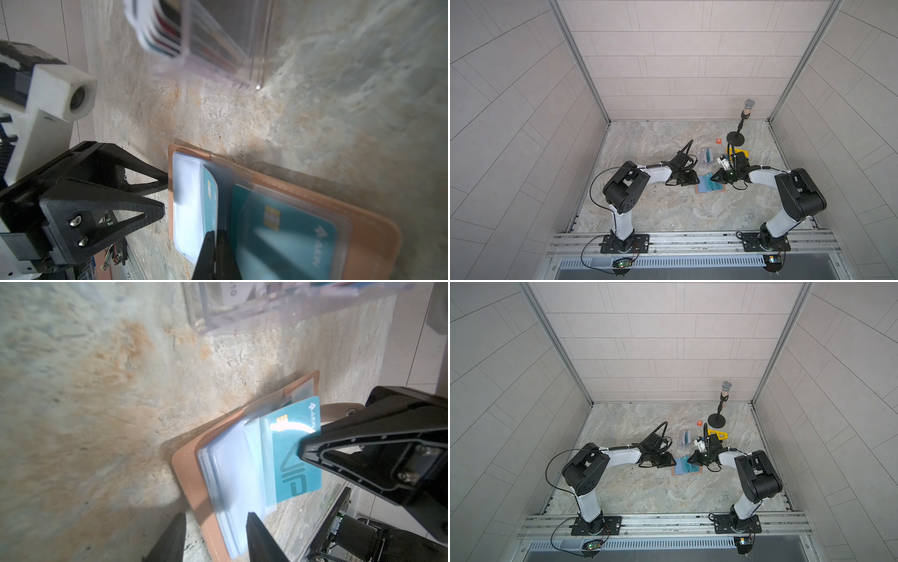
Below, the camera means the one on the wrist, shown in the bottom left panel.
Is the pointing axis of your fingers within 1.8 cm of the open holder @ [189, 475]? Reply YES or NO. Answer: NO
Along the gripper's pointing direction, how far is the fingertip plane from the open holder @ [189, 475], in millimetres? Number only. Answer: 9
